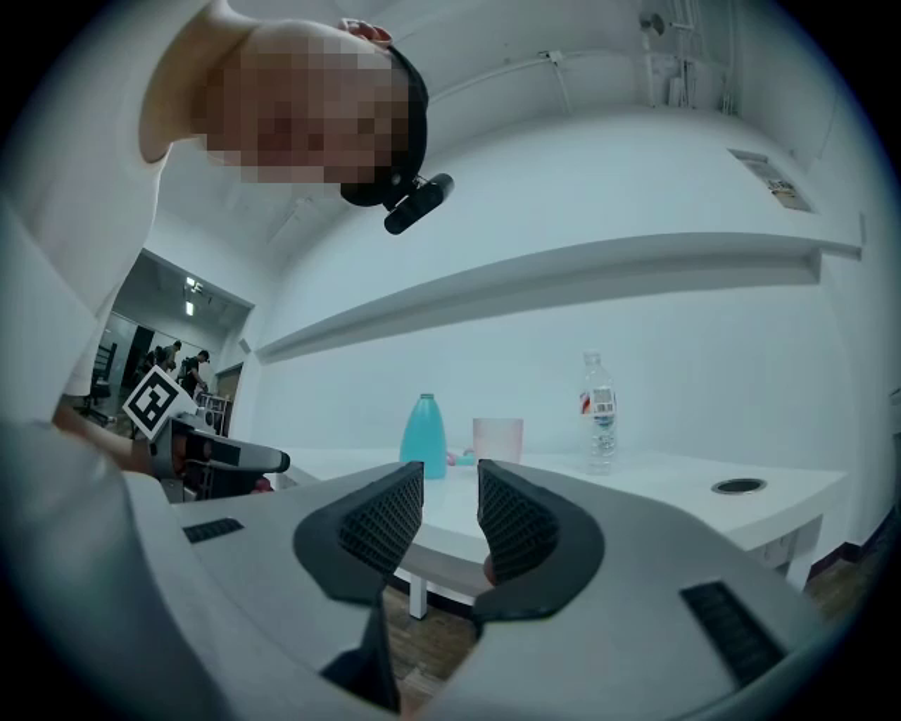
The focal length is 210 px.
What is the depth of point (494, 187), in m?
1.003
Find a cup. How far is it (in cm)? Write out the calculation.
Pixel: (499, 437)
Edge pixels: (473, 440), (523, 440)
Size in the image = 523 − 473 = 50 px
Real size ≈ 7.0 cm
Depth = focal length × real size ÷ size in the image = 210 × 7.0 ÷ 50 = 29.4 cm
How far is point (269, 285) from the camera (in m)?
2.665
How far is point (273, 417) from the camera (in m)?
1.813
